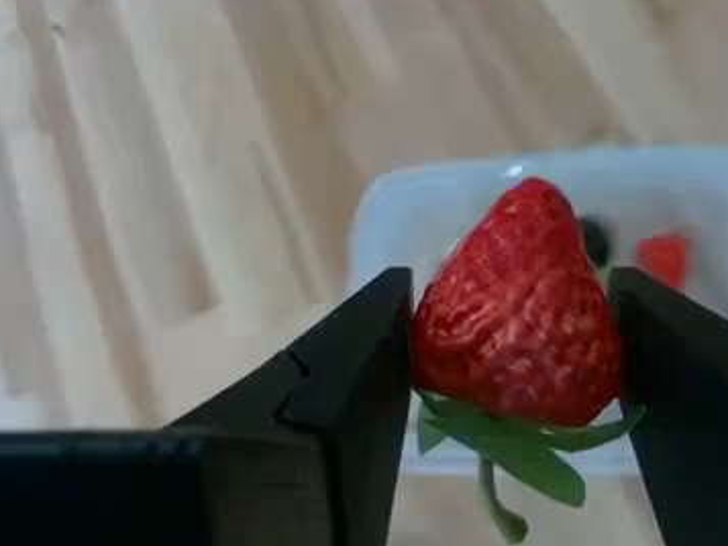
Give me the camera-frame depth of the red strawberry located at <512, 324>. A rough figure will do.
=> roughly 9 cm
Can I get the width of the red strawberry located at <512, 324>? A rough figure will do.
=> roughly 3 cm
